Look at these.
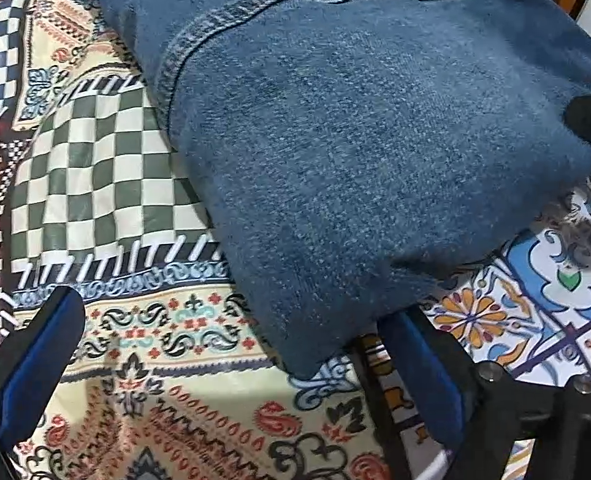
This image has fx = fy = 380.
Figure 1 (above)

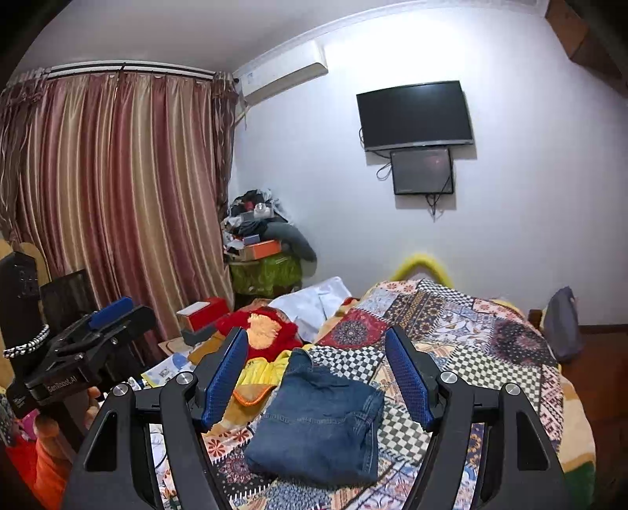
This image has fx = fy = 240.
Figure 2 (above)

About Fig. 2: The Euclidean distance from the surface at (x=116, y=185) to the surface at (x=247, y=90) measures 1439 mm.
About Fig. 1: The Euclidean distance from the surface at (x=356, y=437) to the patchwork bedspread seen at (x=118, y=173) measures 159 mm.
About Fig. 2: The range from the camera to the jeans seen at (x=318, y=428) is 367 mm.
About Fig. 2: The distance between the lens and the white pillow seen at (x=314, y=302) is 1156 mm.
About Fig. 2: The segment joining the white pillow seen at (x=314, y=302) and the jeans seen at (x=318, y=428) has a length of 798 mm.
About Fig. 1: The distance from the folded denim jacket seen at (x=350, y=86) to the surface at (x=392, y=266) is 58 mm.
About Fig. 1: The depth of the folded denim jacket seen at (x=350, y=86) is 114 mm.
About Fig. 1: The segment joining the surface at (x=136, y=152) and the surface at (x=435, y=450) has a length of 186 mm.
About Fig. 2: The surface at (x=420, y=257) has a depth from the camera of 1567 mm.
